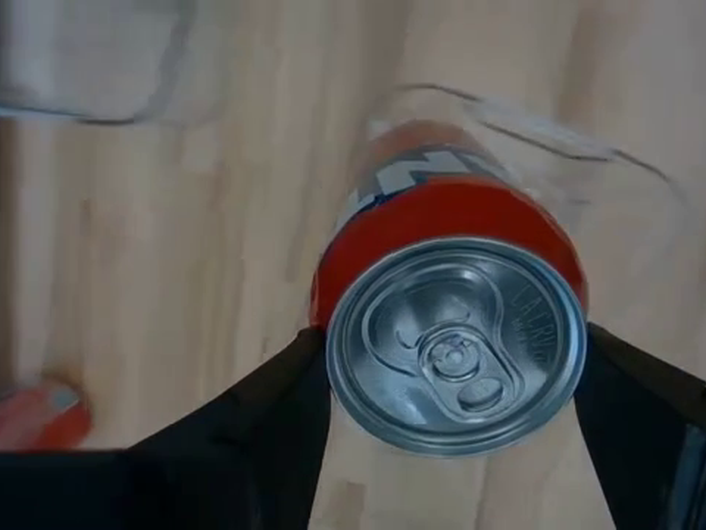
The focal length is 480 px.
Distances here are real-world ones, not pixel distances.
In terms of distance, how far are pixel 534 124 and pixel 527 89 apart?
24 millimetres

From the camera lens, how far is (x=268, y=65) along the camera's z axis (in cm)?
32.9

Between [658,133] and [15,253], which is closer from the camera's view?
[658,133]

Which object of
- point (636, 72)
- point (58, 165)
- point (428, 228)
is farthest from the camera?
point (58, 165)

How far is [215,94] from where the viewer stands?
33.6cm

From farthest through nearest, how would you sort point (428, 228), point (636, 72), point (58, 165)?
point (58, 165), point (636, 72), point (428, 228)

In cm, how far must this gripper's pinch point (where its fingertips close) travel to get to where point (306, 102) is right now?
26.4

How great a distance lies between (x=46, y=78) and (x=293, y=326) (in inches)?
9.40

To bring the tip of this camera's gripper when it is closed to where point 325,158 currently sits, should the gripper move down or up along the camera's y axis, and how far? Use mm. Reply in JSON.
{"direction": "up", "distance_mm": 95}

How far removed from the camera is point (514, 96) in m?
0.318

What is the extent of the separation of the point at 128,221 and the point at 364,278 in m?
0.309

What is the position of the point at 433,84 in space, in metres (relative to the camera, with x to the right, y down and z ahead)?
(0.055, -0.123, 0.322)

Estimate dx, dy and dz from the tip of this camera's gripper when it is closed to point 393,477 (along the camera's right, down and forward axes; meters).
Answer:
(0.012, 0.148, 0.265)

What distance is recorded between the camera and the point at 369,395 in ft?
0.333

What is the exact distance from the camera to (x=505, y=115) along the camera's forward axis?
1.053ft

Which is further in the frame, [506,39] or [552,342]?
[506,39]

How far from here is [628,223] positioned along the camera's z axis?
0.325 metres

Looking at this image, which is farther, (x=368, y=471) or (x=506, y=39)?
(x=368, y=471)

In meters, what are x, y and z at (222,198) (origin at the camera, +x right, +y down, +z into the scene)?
(-0.091, -0.047, 0.347)

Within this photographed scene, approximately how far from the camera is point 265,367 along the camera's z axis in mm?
87

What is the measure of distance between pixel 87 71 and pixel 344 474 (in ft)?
1.136

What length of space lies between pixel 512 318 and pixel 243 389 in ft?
0.176

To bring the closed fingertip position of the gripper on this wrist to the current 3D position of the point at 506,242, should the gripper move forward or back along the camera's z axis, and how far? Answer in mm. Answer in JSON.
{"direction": "back", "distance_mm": 19}

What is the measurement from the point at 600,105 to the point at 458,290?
0.289 metres

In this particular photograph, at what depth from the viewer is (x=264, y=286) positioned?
0.356m

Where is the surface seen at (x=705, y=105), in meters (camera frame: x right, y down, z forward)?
(0.244, -0.111, 0.307)

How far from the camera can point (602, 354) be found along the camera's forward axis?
8.6cm
